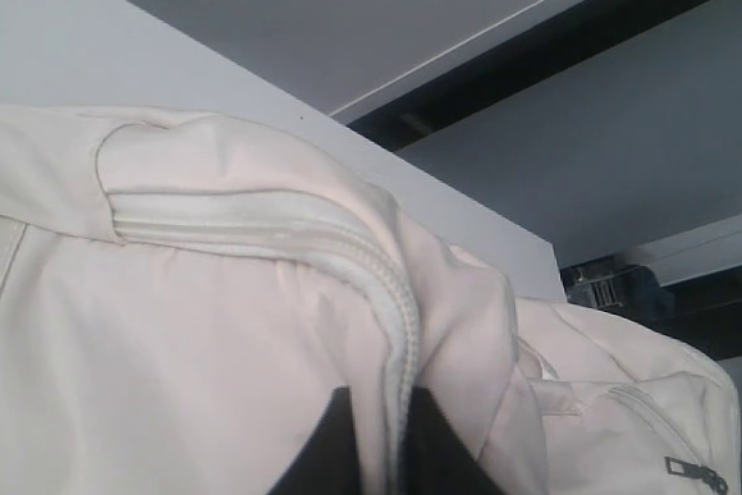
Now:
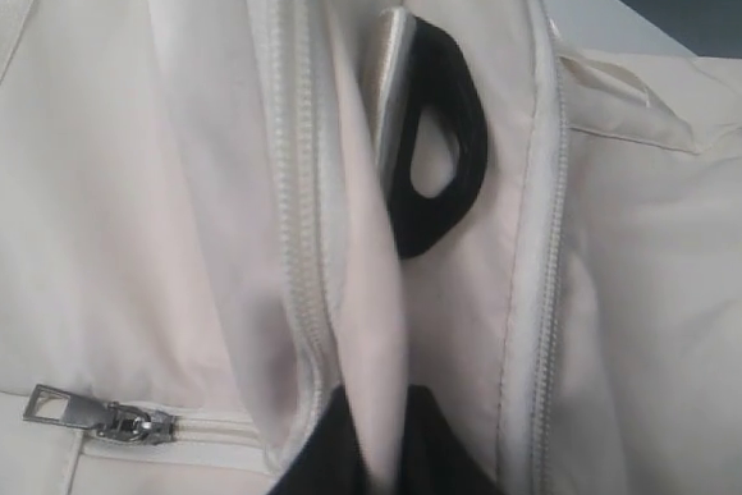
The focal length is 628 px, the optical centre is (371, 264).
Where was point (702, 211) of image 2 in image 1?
[594, 489]
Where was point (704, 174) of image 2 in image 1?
[588, 446]
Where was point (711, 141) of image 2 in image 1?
[588, 407]
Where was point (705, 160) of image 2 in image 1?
[587, 431]
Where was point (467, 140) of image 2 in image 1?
out of view
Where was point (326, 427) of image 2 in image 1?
on the gripper
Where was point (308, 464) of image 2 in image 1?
on the gripper
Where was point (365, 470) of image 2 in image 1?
on the gripper
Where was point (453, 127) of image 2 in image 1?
out of view
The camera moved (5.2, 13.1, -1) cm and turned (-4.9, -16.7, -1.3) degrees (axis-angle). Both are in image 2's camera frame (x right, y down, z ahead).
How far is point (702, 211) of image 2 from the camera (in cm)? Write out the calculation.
Same point in image 1: (594, 489)
Lens distortion: small
Without the rotation = (594, 489) rotated by (4.9, 16.7, 1.3) degrees = (815, 469)
Shift in y = 469 - 211 = 258 px
Pixels from centre = 469 - 264 = 205 px
Depth = (focal length * move down - pixels from centre * move ahead) / shift = (628 * 13.1 - 205 * (-1)) / 258 = (8226.8 - (-205)) / 258 = 8431.8 / 258 = 32.7 cm
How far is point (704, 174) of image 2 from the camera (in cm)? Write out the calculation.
Same point in image 1: (588, 446)
Lens distortion: small
Without the rotation = (588, 446) rotated by (4.9, 16.7, 1.3) degrees = (810, 421)
Shift in y = 421 - 174 = 247 px
Pixels from centre = 421 - 264 = 157 px
Depth = (focal length * move down - pixels from centre * move ahead) / shift = (628 * 13.1 - 157 * (-1)) / 247 = (8226.8 - (-157)) / 247 = 8383.8 / 247 = 33.9 cm
